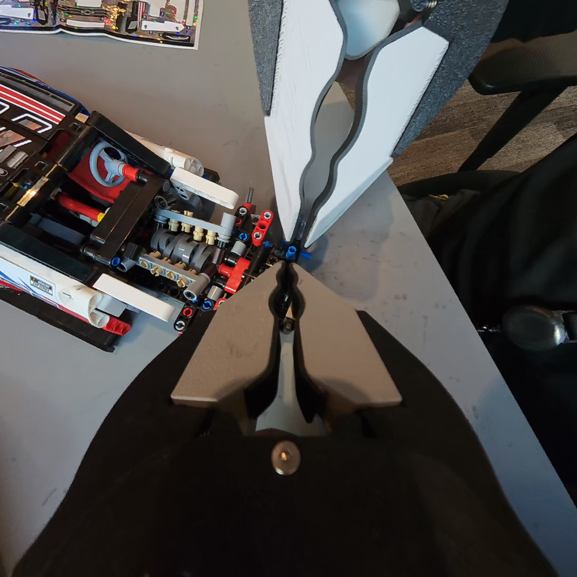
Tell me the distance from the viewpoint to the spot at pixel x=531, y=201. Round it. Roughly 19 cm from the viewpoint.
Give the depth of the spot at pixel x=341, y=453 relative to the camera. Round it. Looks like 5 cm.
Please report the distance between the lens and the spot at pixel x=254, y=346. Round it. Somewhere near 8 cm.
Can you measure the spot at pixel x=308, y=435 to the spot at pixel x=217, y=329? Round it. Just about 10 cm.
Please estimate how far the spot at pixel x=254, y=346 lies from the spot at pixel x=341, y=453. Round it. roughly 4 cm
